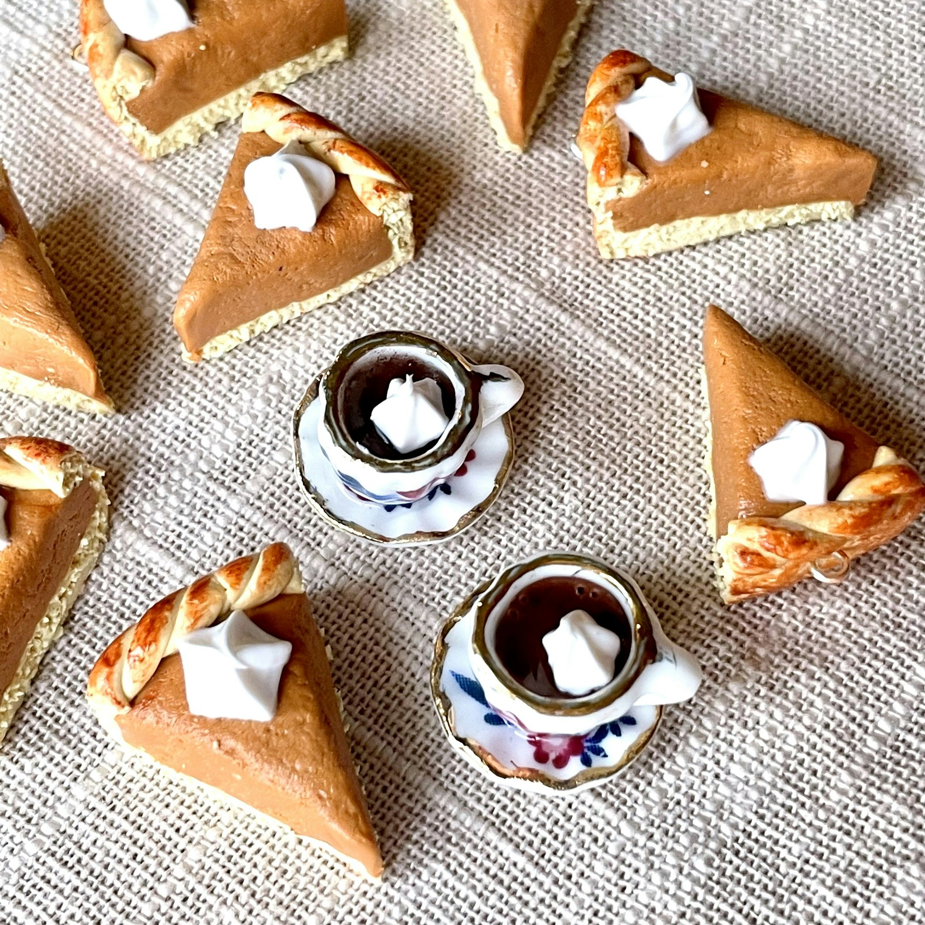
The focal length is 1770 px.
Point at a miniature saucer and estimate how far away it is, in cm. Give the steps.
Pixel: (515, 741)
Edges: (430, 676), (617, 774)
Span in pixels = sqrt((617 - 430)**2 + (774 - 676)**2) = 211 px
Real span ~ 1.4 cm
Depth = focal length * real span / span in pixels = 1770 * 1.4 / 211 = 11.7 cm
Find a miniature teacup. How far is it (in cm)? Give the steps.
Pixel: (633, 669)
Edges: (474, 630), (700, 678)
Span in pixels = sqrt((700 - 474)**2 + (678 - 630)**2) = 231 px
Real span ~ 1.4 cm
Depth = focal length * real span / span in pixels = 1770 * 1.4 / 231 = 10.7 cm
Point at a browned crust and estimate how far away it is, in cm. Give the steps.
Pixel: (183, 621)
Edges: (87, 693), (291, 550)
Span in pixels = sqrt((291 - 87)**2 + (693 - 550)**2) = 249 px
Real span ~ 1.6 cm
Depth = focal length * real span / span in pixels = 1770 * 1.6 / 249 = 11.4 cm
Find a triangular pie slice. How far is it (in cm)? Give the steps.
Pixel: (242, 748)
Edges: (153, 607), (381, 871)
Span in pixels = sqrt((381 - 153)**2 + (871 - 607)**2) = 349 px
Real span ~ 2.3 cm
Depth = focal length * real span / span in pixels = 1770 * 2.3 / 349 = 11.7 cm
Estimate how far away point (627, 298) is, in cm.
13.4
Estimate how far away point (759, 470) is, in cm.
12.1
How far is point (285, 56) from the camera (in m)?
0.141
